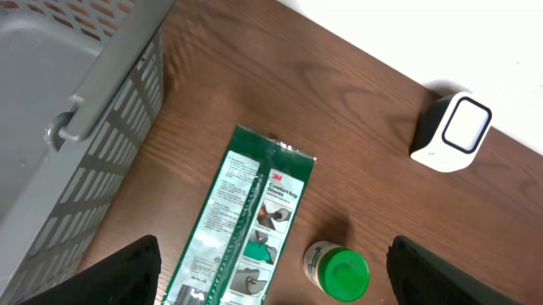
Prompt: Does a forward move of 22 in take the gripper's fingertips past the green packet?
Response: Yes.

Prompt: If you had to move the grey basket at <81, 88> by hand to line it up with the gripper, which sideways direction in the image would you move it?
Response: right

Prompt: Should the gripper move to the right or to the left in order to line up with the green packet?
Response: left

